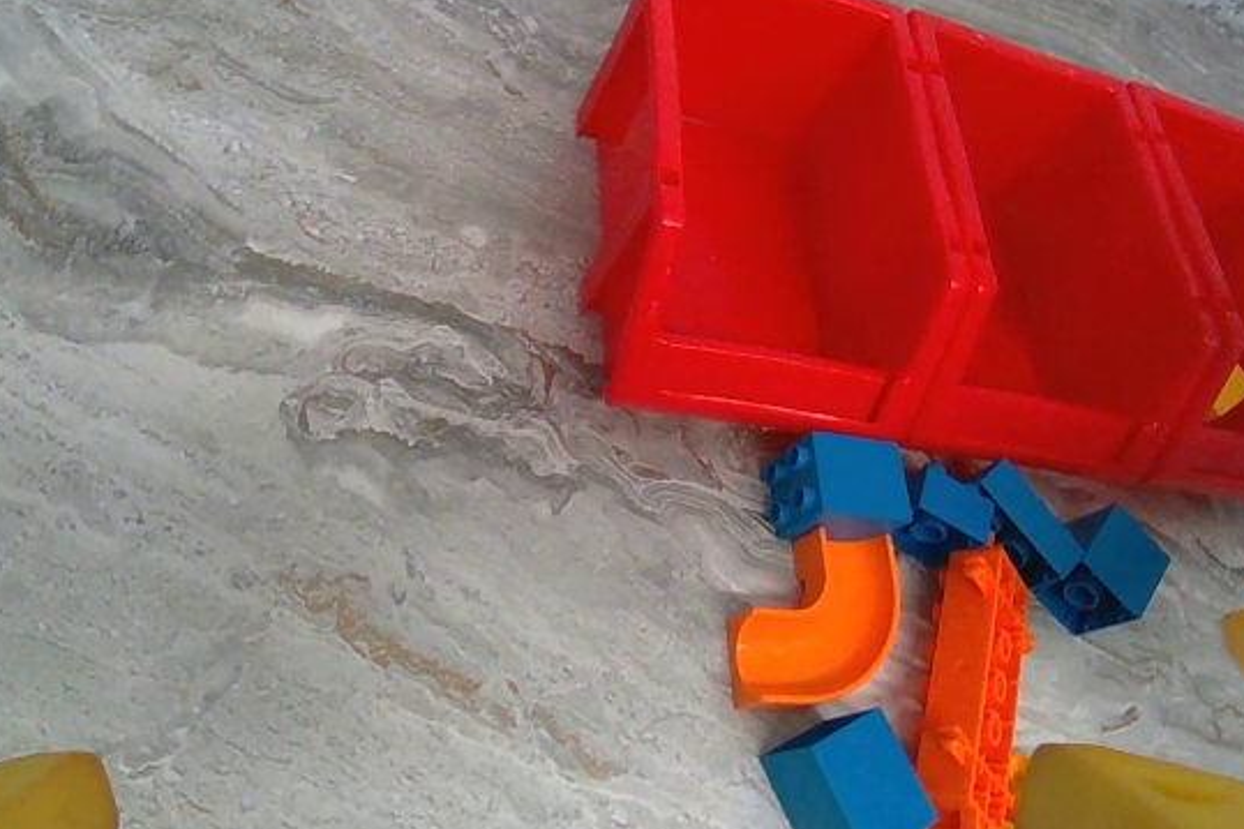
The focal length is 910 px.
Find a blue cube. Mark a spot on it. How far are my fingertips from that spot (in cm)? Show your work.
Where the fingertips would meet: at (561, 801), depth ~ 9.3 cm
Blue cube: at (848, 788), depth ~ 27.9 cm
Forward = object depth - fingertip depth = 27.9 - 9.3 = 18.6 cm
Right of the fingertips ~ 9.2 cm
Down from the fingertips ~ 6.7 cm
Distance = sqrt(forward**2 + right**2 + down**2) = sqrt(18.6**2 + 9.2**2 + 6.7**2) = 21.8 cm
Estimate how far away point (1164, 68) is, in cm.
58.9
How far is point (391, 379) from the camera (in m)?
0.318
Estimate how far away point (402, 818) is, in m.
0.263
